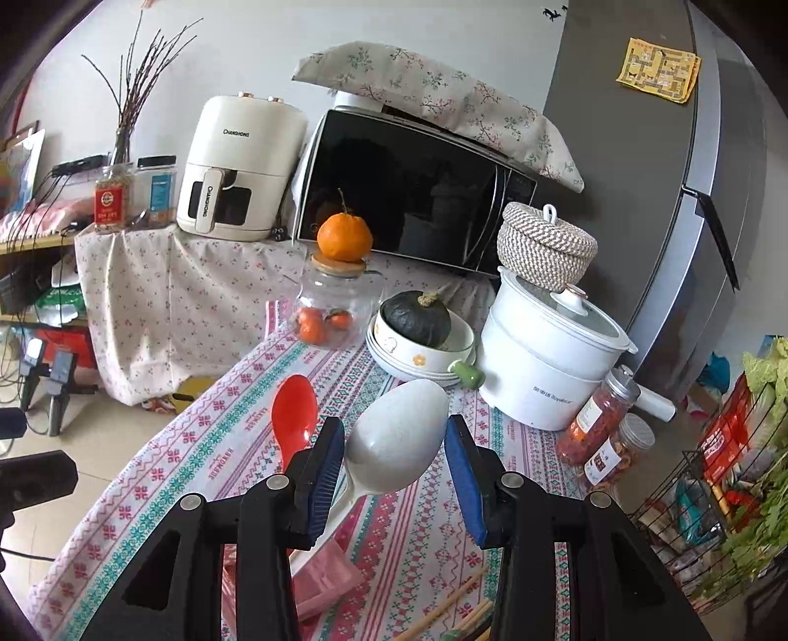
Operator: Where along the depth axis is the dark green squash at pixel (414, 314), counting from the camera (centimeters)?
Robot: About 40.9 cm
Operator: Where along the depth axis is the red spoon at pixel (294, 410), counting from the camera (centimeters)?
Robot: About 16.0 cm
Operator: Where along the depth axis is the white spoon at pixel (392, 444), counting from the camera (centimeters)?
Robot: About 10.8 cm
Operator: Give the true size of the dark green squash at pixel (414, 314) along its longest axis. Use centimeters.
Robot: About 10.1 cm
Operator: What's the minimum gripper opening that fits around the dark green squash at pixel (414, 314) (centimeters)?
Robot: About 6.9 cm
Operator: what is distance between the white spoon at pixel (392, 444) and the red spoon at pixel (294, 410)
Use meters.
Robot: About 0.076 m
